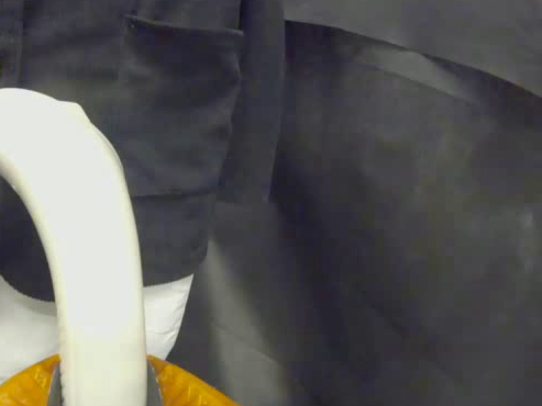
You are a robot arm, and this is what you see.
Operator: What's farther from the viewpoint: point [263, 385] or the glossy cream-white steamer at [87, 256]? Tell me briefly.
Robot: The farther one is point [263, 385].
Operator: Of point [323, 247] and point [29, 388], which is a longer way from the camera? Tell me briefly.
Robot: Point [323, 247] is deeper.
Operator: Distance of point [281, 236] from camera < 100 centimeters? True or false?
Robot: true
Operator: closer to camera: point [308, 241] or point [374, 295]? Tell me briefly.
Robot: point [374, 295]
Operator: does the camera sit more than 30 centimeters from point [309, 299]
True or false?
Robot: true
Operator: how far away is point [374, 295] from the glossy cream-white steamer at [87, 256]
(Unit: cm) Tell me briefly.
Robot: Best guess: 52.2 centimeters.
